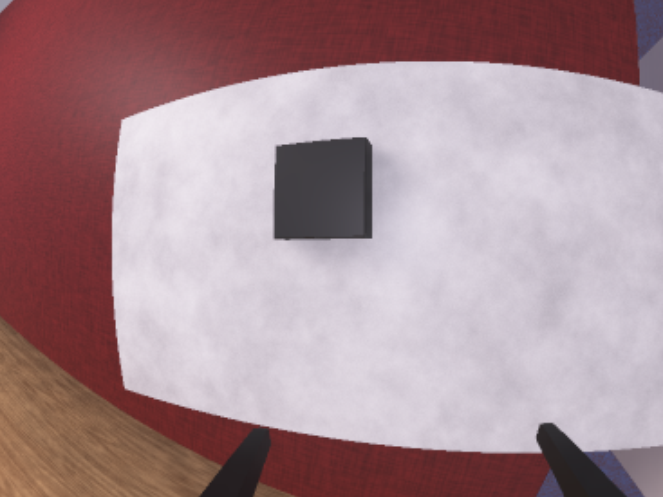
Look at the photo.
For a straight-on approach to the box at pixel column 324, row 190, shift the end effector 4.8 cm to the left and 7.4 cm up.
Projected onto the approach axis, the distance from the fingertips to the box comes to 16.4 cm.
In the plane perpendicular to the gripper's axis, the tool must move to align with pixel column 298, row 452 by 8.3 cm to the left and 15.5 cm down.
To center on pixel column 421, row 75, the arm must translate right.
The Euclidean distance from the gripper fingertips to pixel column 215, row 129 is 30.6 cm.
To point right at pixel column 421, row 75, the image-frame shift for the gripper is up.
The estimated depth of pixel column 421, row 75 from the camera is 23.8 cm.
